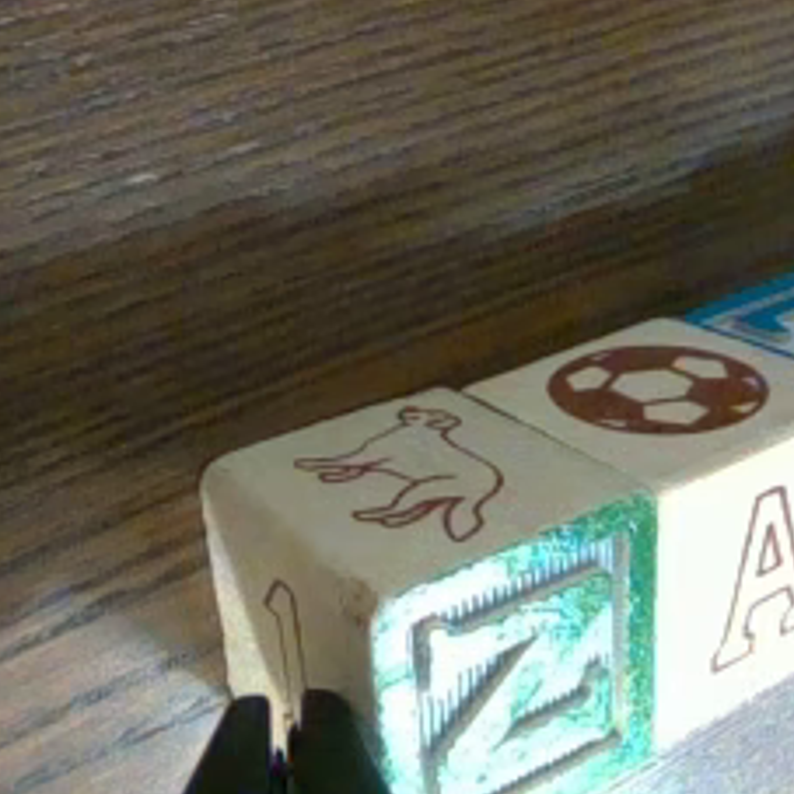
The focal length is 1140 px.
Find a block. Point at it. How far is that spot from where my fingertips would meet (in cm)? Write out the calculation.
Where the fingertips would meet: at (285, 753), depth ~ 9.5 cm
Block: at (428, 547), depth ~ 9.4 cm
Forward = object depth - fingertip depth = 9.4 - 9.5 = -0.1 cm
Right of the fingertips ~ 1.2 cm
Down from the fingertips ~ -1.8 cm
Straight-line distance = sqrt(forward**2 + right**2 + down**2) = sqrt((-0.1)**2 + 1.2**2 + (-1.8)**2) = 2.2 cm
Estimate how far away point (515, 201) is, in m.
0.12
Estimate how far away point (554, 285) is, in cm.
12.7
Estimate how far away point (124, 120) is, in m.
0.10
